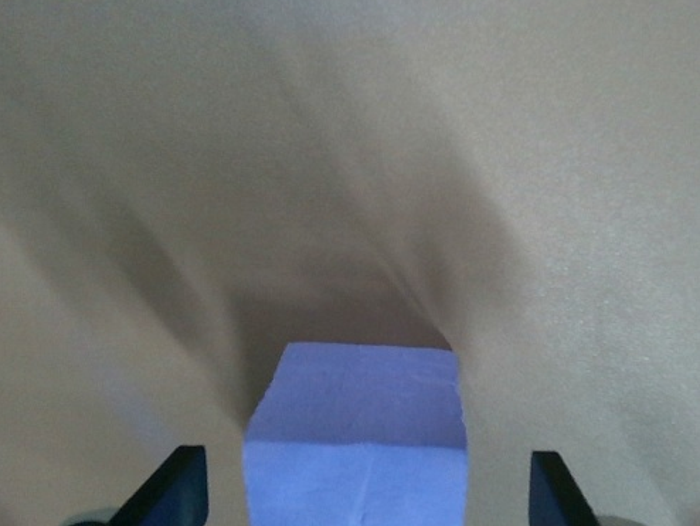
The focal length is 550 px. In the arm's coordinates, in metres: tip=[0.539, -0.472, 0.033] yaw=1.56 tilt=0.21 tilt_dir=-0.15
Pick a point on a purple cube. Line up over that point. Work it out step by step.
Purple cube: at (356, 471)
Where the gripper would land: (369, 478)
Error right in the image ≈ -0.001 m
Error up in the image ≈ 0.017 m
Image right, in the arm's axes = (cos(yaw), sin(yaw)) = (cos(1.56), sin(1.56)) = (0.011, 1.000)
Image up, in the arm's axes = (-sin(yaw), cos(yaw)) = (-1.000, 0.011)
Move = error right × image right + error up × image up = -0.001 × (0.011, 1.000) + 0.017 × (-1.000, 0.011) = (-0.017, -0.001) m
Goal = tip + move = (0.539, -0.472) + (-0.017, -0.001) = (0.522, -0.473) m
Length of the move = √((-0.017)² + (-0.001)²) = 0.017 m
Lined up to begin with (within 0.02 m)? 0.017 < 0.02, so yes
